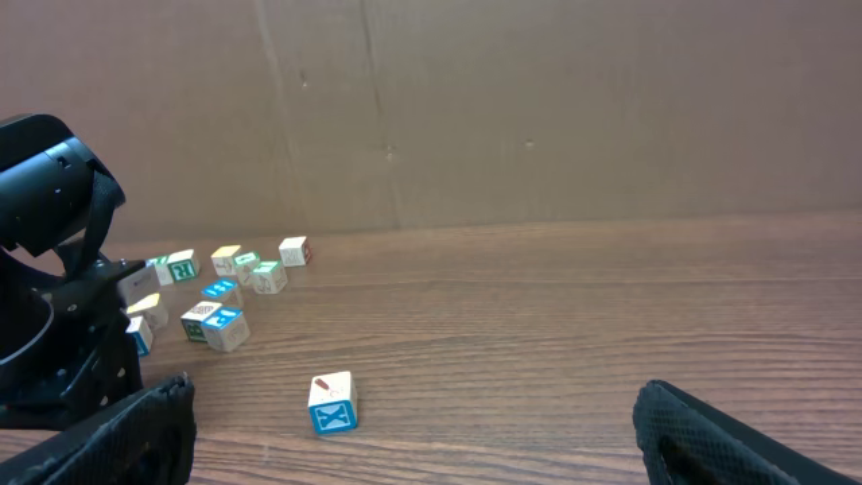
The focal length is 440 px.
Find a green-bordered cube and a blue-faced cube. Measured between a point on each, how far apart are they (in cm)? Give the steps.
Green-bordered cube: pixel (271, 278), depth ≈ 51.8 cm
Blue-faced cube: pixel (222, 291), depth ≈ 47.9 cm
Difference in the image plane ≈ 4.2 cm
Depth difference = 51.8 - 47.9 = 3.9 cm
Straight-line distance = √(difference in the image plane² + depth difference²) = √(4.2² + 3.9²) = 5.7 cm
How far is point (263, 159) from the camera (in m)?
0.649
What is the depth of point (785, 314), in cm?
37.7
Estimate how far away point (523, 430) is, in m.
0.305
